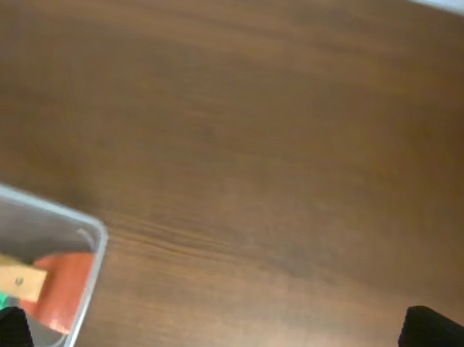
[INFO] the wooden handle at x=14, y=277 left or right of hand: left
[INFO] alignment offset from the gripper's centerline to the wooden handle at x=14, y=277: 8.3 inches left, then 7.4 inches down
